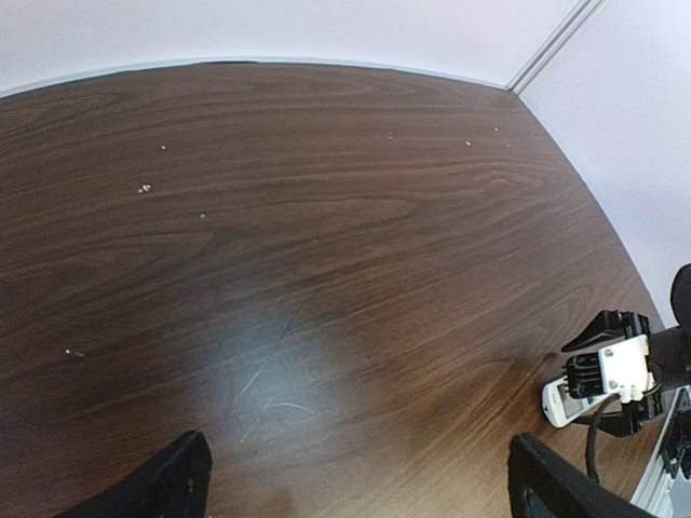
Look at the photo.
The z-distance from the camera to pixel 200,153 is 0.293 m.
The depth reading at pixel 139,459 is 0.175 m.
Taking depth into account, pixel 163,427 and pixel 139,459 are 0.026 m apart.
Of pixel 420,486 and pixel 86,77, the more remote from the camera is pixel 86,77.
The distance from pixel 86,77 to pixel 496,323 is 0.508 m.
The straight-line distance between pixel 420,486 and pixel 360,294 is 0.159 m.
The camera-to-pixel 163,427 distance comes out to 0.190 m.
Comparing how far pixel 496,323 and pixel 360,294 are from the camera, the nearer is pixel 360,294.
